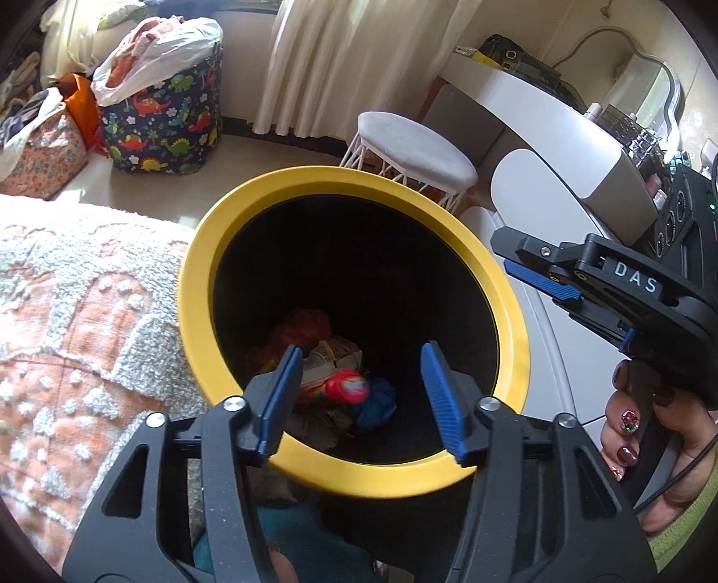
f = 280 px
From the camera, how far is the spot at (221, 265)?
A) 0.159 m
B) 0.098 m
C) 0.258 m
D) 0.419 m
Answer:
A)
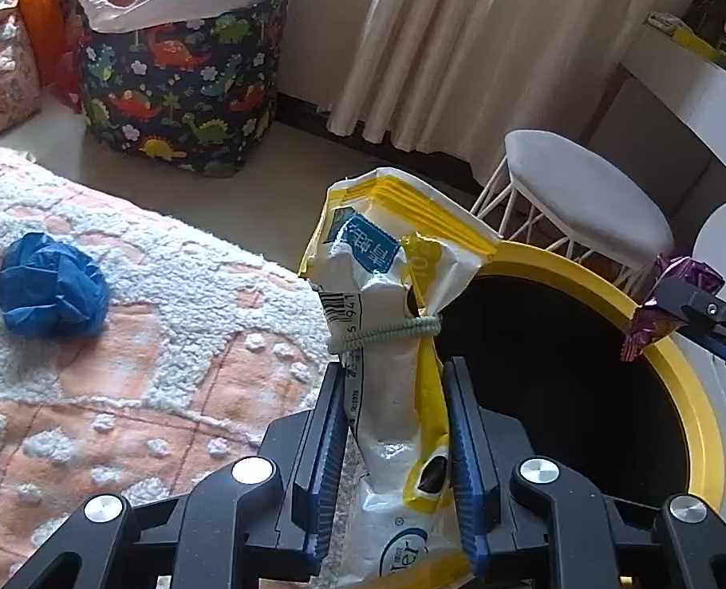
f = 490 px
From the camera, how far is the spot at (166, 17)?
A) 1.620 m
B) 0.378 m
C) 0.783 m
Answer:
C)
